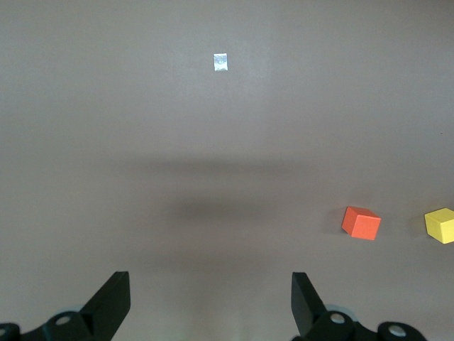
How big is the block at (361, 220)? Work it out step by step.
Actual size ≈ 6.2 cm
Edge pixels: (357, 237), (365, 208)
Apparent size = √((365 − 357)² + (237 − 208)²) = 30 px
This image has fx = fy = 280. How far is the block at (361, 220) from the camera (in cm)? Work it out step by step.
Depth = focal length × actual size ÷ apparent size = 280 × 6.2 ÷ 30 = 57.9 cm
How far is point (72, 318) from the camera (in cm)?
10.4
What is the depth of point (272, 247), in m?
0.60
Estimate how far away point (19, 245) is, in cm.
57.7
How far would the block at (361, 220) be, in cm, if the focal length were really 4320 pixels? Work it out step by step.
Depth = focal length × actual size ÷ apparent size = 4320 × 6.2 ÷ 30 = 892.8 cm
